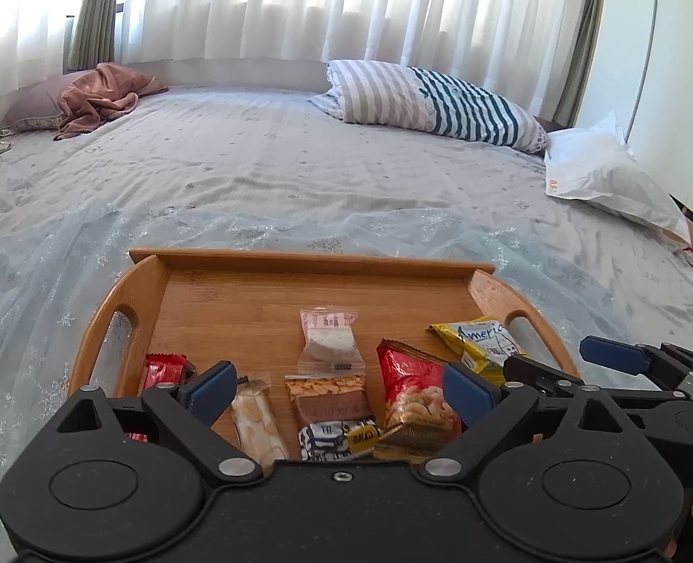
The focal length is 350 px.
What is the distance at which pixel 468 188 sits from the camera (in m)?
0.681

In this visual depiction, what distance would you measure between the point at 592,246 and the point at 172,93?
4.883ft

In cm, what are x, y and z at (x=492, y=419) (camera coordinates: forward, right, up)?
(7.7, 3.6, -3.4)

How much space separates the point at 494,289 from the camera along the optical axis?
0.337 metres

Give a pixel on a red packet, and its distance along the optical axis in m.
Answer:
[415,388], 0.198 m

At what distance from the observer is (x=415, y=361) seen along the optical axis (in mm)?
223

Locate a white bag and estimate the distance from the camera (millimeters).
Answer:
[608,181], 743 millimeters

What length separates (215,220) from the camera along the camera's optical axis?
39.2cm

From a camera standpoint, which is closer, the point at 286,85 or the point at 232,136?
the point at 232,136

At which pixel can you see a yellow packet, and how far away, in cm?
(484, 344), 26.3 cm

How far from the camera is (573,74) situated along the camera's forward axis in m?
1.326

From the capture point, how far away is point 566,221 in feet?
2.151

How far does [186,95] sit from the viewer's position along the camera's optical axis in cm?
110.2

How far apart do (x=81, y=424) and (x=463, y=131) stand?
1.279 m

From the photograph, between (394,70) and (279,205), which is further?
(394,70)

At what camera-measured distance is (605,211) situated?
0.817m

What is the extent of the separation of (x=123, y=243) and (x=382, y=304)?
0.904ft

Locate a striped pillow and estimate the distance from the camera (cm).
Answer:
[429,106], 105.1 cm

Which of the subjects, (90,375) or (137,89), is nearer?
(90,375)

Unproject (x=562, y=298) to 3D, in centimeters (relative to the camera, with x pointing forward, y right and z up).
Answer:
(36.5, 25.8, -2.1)

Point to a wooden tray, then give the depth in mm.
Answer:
[297,259], 321 mm

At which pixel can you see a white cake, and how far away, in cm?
(328, 341), 24.3 cm

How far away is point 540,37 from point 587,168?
1.051m
